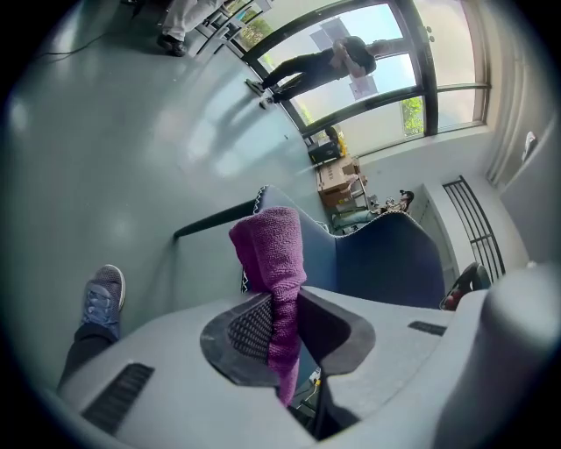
3300 millimetres — is the surface at (378,121) closer than that to the camera?
yes
Taking 1000 millimetres as the threshold, is the surface at (353,140) beyond it from the camera?
yes
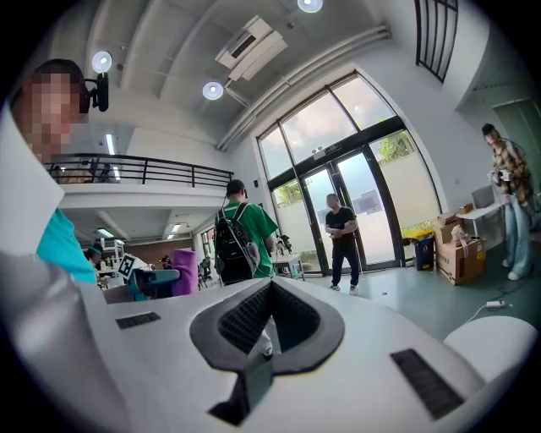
2000 millimetres — is the surface at (314,211) closer than that to the camera?
no
Taking 2000 millimetres as the threshold, is the surface at (207,176) beyond it from the camera?
yes
